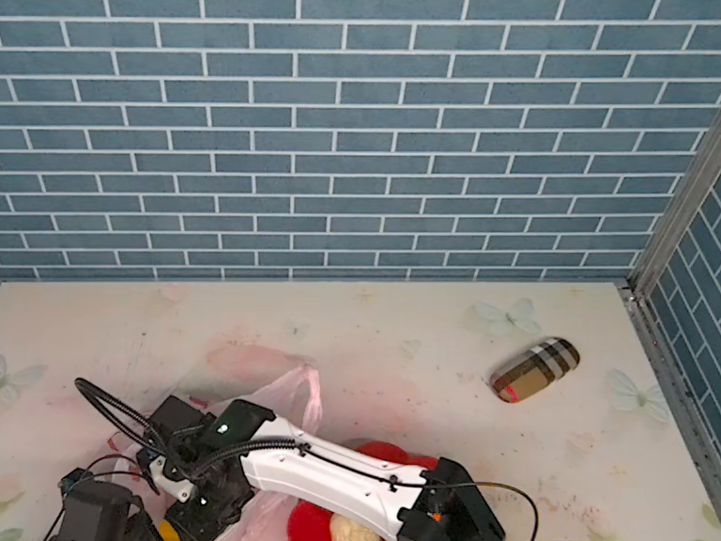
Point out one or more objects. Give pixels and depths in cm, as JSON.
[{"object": "plaid glasses case", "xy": [551, 358], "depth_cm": 109.2}]
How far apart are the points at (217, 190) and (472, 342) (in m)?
0.492
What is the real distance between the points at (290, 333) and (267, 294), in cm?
10.4
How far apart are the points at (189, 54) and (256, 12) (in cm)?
11.0
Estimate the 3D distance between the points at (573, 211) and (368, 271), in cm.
35.9
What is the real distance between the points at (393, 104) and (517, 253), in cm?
39.1
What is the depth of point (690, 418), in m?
1.122
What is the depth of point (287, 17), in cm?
90.6
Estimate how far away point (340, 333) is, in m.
1.166
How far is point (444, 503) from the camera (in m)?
0.642
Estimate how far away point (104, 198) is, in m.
1.132
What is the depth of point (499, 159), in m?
1.072
